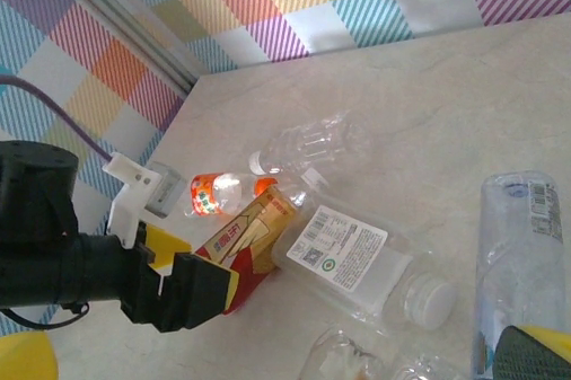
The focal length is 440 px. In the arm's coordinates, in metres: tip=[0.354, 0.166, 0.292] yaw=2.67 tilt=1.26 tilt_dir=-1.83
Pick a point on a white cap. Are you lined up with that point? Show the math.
White cap: pixel (432, 295)
Spot straight below the gripper: below the picture
Offset right in the picture ≈ -0.015 m
Offset up in the picture ≈ 0.122 m
Picture right, in the arm's axes = (cos(yaw), sin(yaw)) = (cos(2.67), sin(2.67)) = (-0.891, 0.454)
Picture up, in the arm's axes = (-sin(yaw), cos(yaw)) = (-0.454, -0.891)
Move = offset right · picture right + offset up · picture up = -0.015 · (-0.891, 0.454) + 0.122 · (-0.454, -0.891) = (-0.042, -0.116) m
New position = tip + move = (0.354, 0.166) + (-0.042, -0.116) = (0.312, 0.050) m
Distance to move = √((-0.042)² + (-0.116)²) = 0.123 m
Lined up (within 0.02 m)? 0.123 ≥ 0.02, so no
